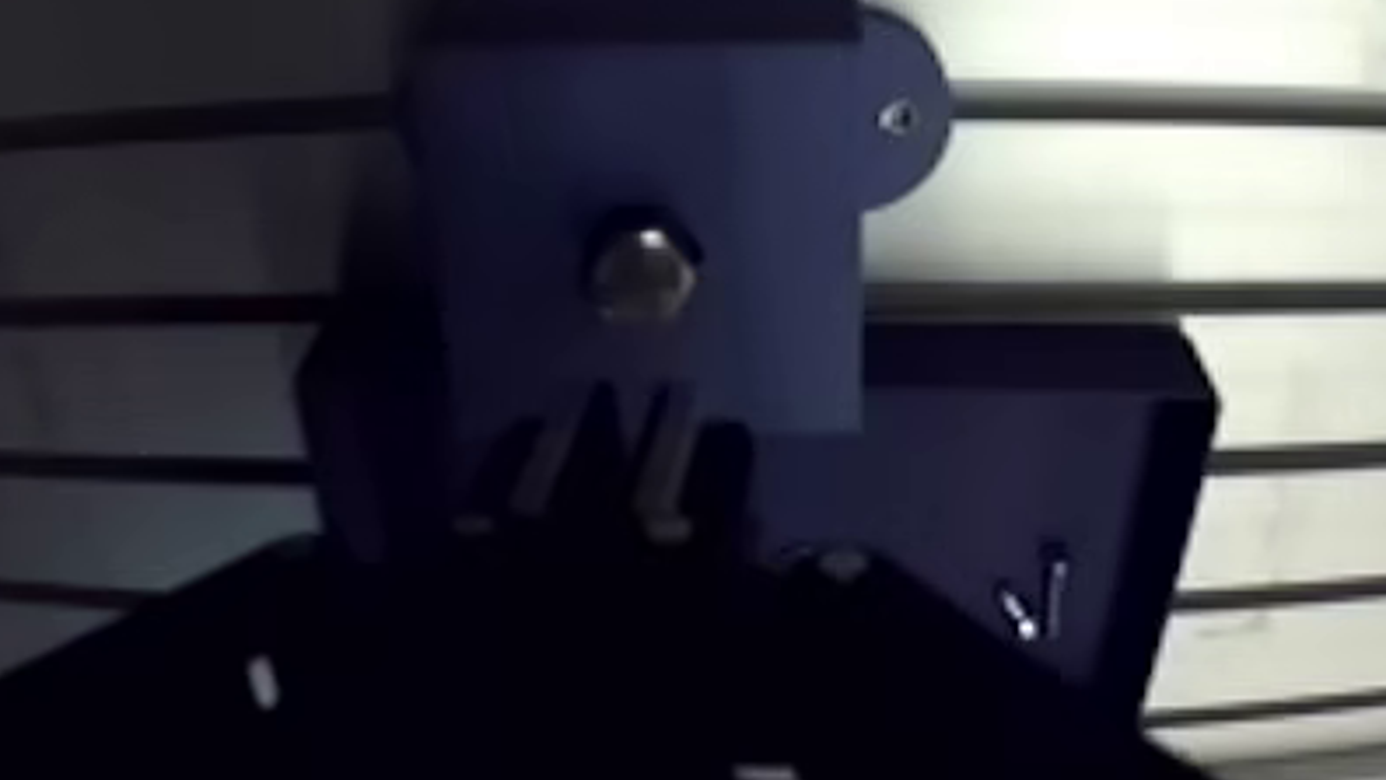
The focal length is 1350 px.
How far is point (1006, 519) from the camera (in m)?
0.34
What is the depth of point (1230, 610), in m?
0.37
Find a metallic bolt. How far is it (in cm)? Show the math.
Position in the image: (642, 267)
Edge pixels: (589, 274), (694, 274)
Apparent size = 694 - 589 = 105 px
Real size ≈ 1.7 cm
Depth = focal length × real size / apparent size = 1350 × 1.7 / 105 = 21.9 cm
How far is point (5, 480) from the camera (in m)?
0.33
